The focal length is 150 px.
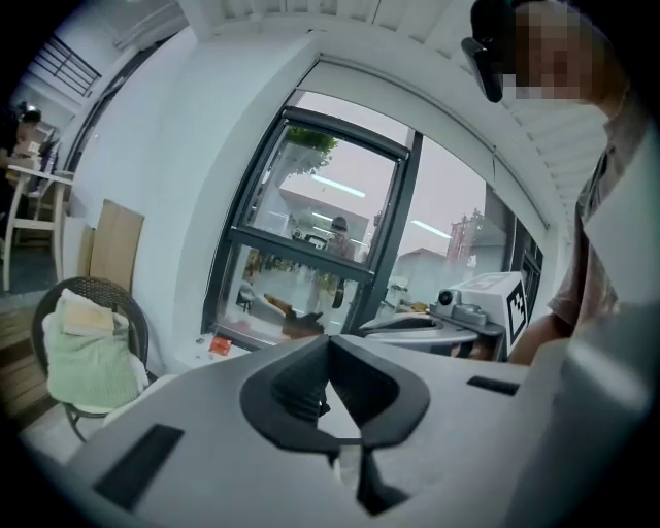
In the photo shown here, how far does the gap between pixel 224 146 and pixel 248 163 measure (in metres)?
0.225

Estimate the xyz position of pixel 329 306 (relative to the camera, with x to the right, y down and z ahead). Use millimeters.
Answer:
(5, 341, 1150)

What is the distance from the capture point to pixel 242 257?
3.459 ft

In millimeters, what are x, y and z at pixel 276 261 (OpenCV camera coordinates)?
(-370, -3, 1079)

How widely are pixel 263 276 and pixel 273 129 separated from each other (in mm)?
1000

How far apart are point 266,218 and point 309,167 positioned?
1.317ft

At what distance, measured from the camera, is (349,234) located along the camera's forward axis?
0.895 metres

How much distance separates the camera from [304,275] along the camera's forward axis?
1.105 metres

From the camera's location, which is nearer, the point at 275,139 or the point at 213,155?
the point at 213,155

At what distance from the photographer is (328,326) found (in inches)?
46.01

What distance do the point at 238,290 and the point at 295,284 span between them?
1.492 ft

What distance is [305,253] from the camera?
843 millimetres

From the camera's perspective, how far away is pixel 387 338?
0.106m

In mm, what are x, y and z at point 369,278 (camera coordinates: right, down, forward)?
(239, 100, 891)

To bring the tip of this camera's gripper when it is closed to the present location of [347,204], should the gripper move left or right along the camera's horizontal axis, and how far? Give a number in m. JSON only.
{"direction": "right", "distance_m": 0.100}

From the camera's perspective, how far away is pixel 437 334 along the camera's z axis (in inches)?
4.24

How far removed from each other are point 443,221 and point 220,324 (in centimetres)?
168.3

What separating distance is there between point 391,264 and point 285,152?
94.0cm

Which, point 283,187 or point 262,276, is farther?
point 262,276

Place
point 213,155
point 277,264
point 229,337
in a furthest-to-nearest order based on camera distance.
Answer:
point 277,264
point 229,337
point 213,155

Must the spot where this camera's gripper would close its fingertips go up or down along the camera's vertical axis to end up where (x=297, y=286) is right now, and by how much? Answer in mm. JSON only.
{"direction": "down", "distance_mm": 126}

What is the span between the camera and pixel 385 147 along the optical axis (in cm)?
83.8

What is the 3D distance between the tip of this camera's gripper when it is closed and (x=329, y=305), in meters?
1.075

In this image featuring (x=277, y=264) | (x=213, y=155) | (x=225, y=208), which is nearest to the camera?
(x=213, y=155)

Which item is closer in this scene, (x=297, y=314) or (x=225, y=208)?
(x=225, y=208)

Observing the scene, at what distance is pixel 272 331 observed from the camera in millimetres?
1142

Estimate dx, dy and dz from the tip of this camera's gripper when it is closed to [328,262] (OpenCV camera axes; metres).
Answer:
(-0.010, -0.050, 0.750)
